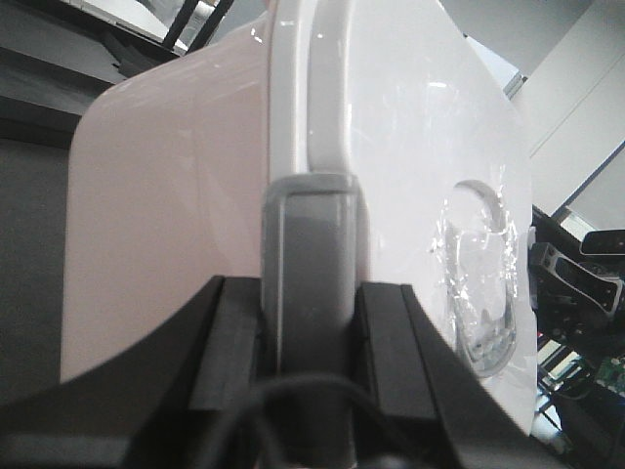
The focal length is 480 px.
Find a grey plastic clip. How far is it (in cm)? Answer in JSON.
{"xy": [309, 224], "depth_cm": 9.9}
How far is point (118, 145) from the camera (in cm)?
18.9
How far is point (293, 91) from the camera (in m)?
0.10
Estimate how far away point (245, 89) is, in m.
0.15
